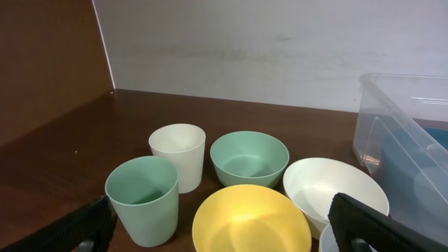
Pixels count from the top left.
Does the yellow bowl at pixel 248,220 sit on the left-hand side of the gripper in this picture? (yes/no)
No.

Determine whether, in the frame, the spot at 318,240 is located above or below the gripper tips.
Below.

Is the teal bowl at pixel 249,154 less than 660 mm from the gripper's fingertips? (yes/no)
Yes.

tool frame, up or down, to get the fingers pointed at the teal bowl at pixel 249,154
Down.

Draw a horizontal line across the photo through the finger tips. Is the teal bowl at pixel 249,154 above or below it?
Above.

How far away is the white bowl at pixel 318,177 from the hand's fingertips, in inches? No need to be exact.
11 in.

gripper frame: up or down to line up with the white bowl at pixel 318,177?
Down.

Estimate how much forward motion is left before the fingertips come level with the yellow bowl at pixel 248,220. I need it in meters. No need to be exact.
0.13 m.

